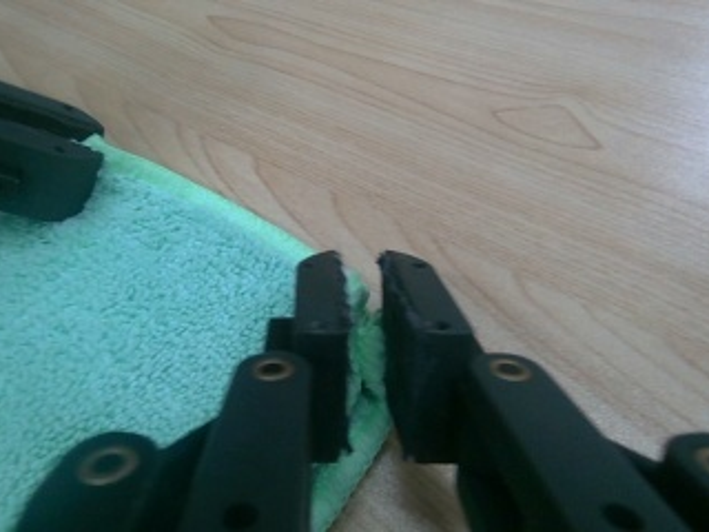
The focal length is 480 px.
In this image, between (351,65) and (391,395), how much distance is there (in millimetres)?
125

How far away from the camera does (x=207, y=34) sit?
0.189m

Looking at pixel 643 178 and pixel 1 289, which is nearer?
pixel 1 289

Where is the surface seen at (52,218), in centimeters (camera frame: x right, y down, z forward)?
(-7.7, -1.2, 11.7)

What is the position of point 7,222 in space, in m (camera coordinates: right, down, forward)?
(-0.093, -0.012, 0.122)

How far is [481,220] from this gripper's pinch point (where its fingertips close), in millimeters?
40

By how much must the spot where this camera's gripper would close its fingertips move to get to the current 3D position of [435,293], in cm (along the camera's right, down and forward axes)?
(1.3, -0.2, -3.1)

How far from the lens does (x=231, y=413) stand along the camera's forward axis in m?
0.059

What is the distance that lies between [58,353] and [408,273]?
7.1 centimetres

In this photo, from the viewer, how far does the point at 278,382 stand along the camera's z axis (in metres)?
0.064

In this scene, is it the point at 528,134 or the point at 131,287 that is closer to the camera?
the point at 131,287

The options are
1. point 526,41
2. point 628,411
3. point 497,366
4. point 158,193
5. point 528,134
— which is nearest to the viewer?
point 497,366

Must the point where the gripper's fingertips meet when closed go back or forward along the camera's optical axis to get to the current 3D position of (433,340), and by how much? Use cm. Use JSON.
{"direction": "back", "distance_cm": 4.1}

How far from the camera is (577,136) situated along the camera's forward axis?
5.54 inches

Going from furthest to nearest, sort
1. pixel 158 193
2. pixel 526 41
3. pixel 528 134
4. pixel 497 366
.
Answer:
pixel 526 41 → pixel 528 134 → pixel 158 193 → pixel 497 366

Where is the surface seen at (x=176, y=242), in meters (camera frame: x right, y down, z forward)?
(-0.042, -0.005, 0.110)

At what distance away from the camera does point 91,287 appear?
4.05 inches

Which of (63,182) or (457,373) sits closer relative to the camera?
(457,373)

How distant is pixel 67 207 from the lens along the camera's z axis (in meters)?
0.117

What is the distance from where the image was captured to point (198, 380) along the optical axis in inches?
3.50

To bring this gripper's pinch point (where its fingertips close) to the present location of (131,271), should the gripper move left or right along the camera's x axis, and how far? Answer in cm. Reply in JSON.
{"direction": "left", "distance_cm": 5.1}

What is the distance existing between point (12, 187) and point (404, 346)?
111mm

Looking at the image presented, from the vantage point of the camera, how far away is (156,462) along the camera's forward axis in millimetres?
54

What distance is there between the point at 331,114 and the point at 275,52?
0.043m

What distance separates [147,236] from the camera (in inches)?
4.42
